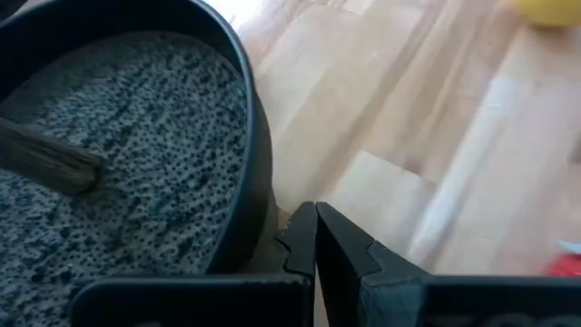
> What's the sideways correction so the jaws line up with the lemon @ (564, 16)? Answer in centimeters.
right by 13.3
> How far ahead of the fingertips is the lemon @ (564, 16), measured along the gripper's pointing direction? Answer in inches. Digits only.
3.0
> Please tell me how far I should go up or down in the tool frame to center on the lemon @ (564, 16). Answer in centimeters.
up by 7.7
